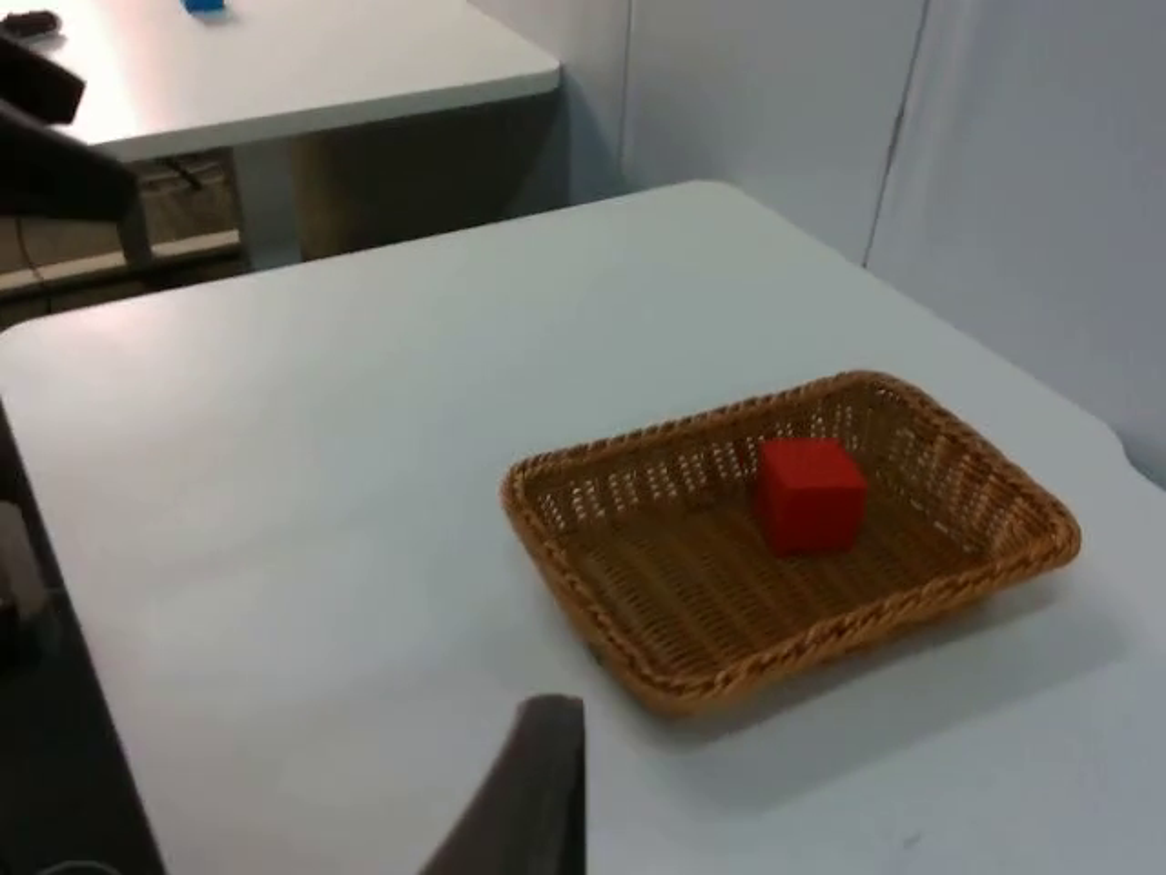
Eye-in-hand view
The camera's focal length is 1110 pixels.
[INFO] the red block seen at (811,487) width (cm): 6.5
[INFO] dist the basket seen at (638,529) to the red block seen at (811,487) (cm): 10.8
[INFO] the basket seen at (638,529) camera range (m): 0.669
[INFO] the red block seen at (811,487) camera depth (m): 0.626
